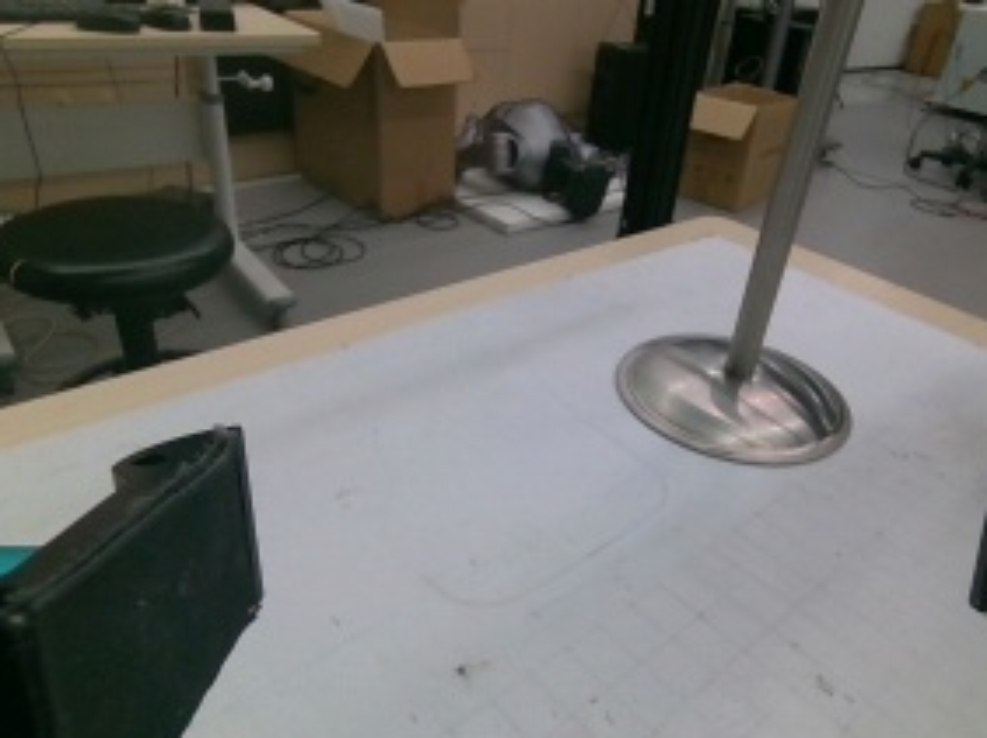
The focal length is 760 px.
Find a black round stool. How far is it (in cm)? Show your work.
Pixel: (103, 253)
Edges: (51, 299), (233, 247)
Apparent size = √((233 − 51)² + (299 − 247)²) = 189 px
Real size ≈ 25.0 cm
Depth = focal length × real size ÷ apparent size = 760 × 25.0 ÷ 189 = 100.5 cm
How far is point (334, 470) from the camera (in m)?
0.395
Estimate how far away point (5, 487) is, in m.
0.362
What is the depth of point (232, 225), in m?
1.937
